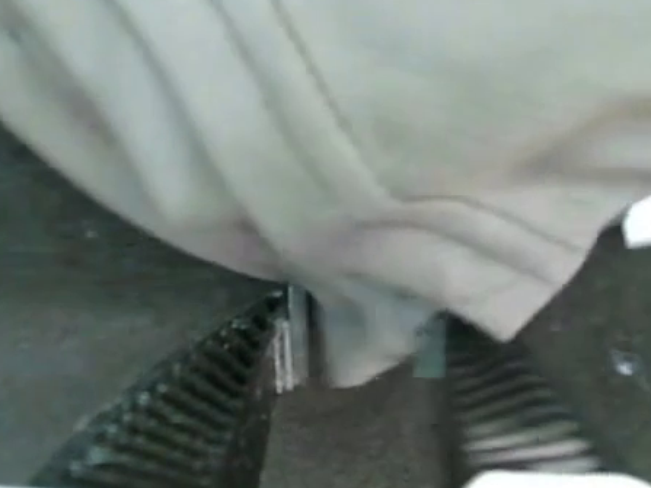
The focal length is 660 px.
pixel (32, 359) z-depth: 6.0 in
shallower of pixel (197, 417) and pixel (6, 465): pixel (197, 417)
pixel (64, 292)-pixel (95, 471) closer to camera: pixel (95, 471)
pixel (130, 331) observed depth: 5.8 in
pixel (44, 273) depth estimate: 5.7 in
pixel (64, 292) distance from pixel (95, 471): 1.9 in
